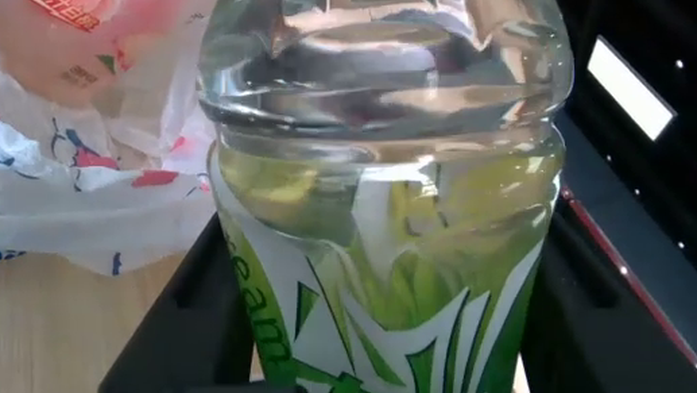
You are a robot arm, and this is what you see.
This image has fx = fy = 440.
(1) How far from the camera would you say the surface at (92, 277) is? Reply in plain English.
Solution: It's roughly 225 mm from the lens.
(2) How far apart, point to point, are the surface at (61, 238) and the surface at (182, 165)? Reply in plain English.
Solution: Close to 111 mm.
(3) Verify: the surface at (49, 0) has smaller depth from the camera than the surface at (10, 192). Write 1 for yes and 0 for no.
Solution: 0
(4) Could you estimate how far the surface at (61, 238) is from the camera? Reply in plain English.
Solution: The depth is 167 mm.
